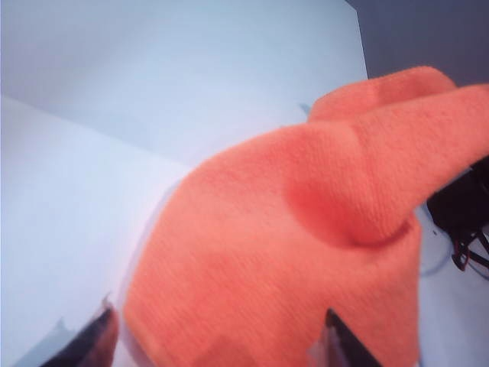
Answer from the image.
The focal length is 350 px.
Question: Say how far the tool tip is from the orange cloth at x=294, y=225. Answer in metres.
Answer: About 0.098 m.

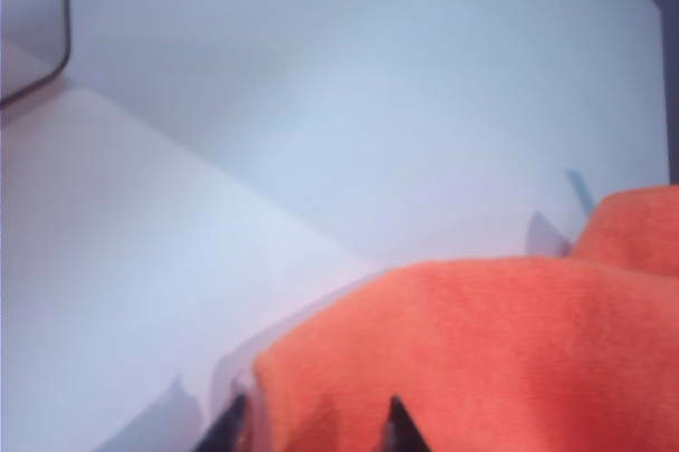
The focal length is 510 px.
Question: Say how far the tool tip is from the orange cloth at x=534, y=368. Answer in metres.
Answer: About 0.089 m.

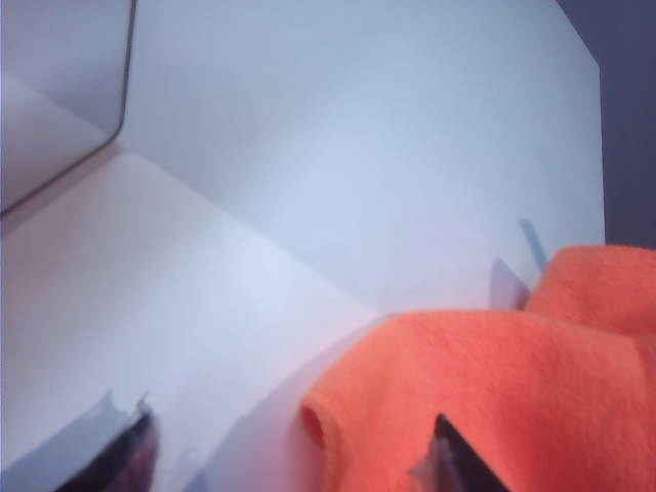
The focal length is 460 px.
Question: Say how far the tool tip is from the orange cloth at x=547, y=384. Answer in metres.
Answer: About 0.118 m.

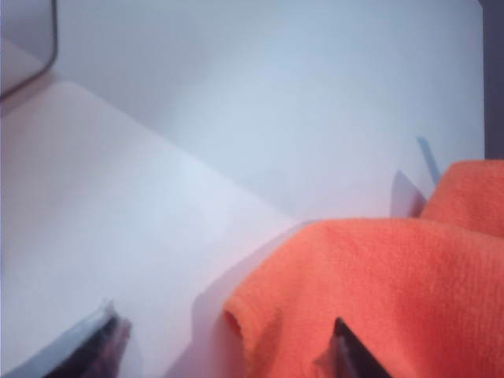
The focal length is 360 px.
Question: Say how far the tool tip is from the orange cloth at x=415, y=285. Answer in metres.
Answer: About 0.101 m.

